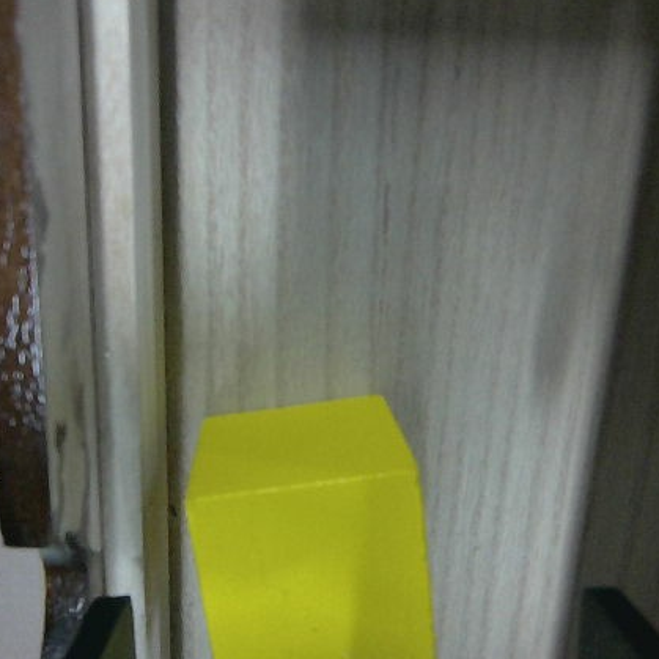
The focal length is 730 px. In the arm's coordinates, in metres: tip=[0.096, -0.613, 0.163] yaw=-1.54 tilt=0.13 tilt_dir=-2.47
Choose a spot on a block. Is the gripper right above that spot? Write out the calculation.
Block: pixel (302, 494)
Spot straight below the gripper: (351, 608)
Gap right in the image ≈ -0.011 m
Gap up in the image ≈ 0.028 m
Image right, in the arm's axes = (cos(yaw), sin(yaw)) = (cos(-1.54), sin(-1.54)) = (0.031, -1.000)
Image up, in the arm's axes = (-sin(yaw), cos(yaw)) = (1.000, 0.031)
Move = gap right × image right + gap up × image up = -0.011 × (0.031, -1.000) + 0.028 × (1.000, 0.031) = (0.028, 0.012) m
Goal = tip + move = (0.096, -0.613) + (0.028, 0.012) = (0.124, -0.601) m
Distance to move = √(0.028² + 0.012²) = 0.030 m
Lined up (within 0.02 m)? 0.030 ≥ 0.02, so no
